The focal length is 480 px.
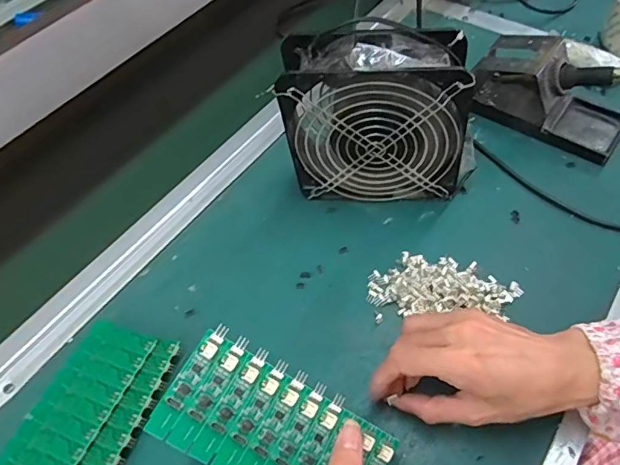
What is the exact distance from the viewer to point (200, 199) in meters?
0.493

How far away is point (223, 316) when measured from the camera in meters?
0.420

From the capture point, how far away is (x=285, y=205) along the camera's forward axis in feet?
1.561

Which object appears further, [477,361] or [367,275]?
[367,275]

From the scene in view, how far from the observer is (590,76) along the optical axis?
1.429 feet

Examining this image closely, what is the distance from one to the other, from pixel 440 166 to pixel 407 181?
0.034 metres

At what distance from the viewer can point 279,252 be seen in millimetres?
448

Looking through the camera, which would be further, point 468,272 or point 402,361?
point 468,272

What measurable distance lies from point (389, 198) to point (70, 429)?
32.1cm

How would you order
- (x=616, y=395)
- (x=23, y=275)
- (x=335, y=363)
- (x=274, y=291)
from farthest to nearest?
(x=23, y=275) > (x=274, y=291) > (x=335, y=363) > (x=616, y=395)

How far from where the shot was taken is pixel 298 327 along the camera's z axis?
411 mm

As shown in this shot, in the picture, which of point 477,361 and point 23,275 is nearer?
point 477,361

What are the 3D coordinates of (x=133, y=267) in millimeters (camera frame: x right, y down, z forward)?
(-159, 33, 464)

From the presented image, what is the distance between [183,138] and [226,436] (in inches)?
19.82

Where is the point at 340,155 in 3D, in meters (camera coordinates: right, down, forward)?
(0.028, -0.067, 0.421)

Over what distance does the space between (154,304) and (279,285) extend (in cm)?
10.8

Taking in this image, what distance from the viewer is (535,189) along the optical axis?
0.447 meters

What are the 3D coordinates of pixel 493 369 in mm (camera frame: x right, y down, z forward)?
(115, 86, 286)

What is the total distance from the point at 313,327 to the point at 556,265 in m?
0.223

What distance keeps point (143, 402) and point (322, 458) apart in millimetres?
155

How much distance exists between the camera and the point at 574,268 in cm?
39.6

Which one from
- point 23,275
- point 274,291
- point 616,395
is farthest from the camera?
point 23,275

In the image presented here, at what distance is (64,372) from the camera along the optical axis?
1.327 ft
